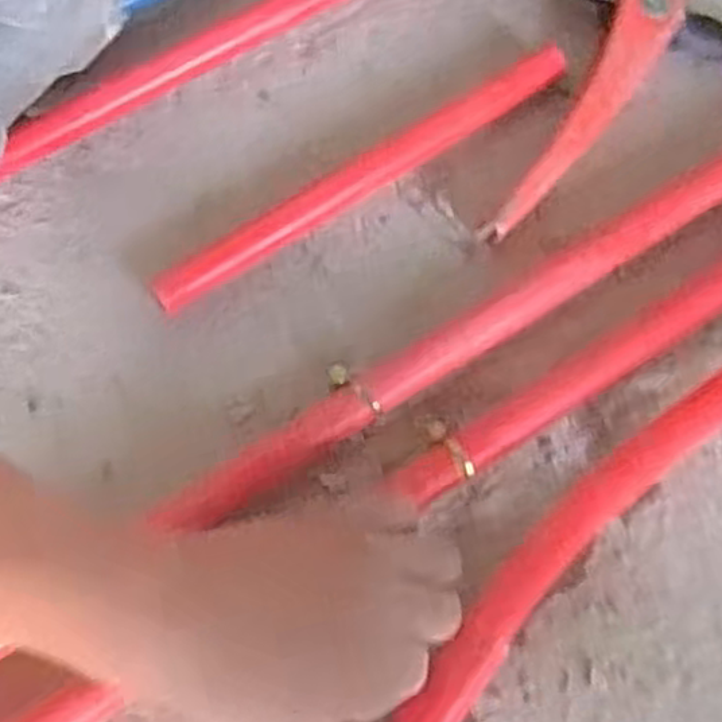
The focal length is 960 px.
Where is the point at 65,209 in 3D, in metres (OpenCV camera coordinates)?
(-0.154, -0.079, 0.490)

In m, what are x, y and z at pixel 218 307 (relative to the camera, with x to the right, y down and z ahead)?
(-0.071, -0.026, 0.473)

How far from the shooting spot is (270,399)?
0.459m

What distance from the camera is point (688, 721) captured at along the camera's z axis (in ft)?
1.379

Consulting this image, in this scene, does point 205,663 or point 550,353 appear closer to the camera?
point 205,663

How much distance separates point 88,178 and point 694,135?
1.045 feet

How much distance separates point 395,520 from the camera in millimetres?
389

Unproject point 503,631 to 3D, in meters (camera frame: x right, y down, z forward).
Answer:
(0.057, 0.110, 0.401)

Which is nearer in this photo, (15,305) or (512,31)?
(15,305)

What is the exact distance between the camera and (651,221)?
475 mm

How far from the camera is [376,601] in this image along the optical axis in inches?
14.38

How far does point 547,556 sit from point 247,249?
19.8 cm

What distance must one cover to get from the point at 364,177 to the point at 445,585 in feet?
0.658

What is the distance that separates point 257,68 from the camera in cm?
51.2

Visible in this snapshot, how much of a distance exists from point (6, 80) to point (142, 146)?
9.0 centimetres

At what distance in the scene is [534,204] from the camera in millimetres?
475

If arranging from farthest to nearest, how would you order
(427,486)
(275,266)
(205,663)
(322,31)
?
(322,31) > (275,266) > (427,486) > (205,663)

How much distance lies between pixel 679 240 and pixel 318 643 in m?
0.271

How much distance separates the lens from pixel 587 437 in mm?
465

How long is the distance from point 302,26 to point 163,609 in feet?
1.065

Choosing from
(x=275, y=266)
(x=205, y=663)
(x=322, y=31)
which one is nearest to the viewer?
(x=205, y=663)

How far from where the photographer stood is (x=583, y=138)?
19.19 inches

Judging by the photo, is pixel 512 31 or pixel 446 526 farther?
pixel 512 31
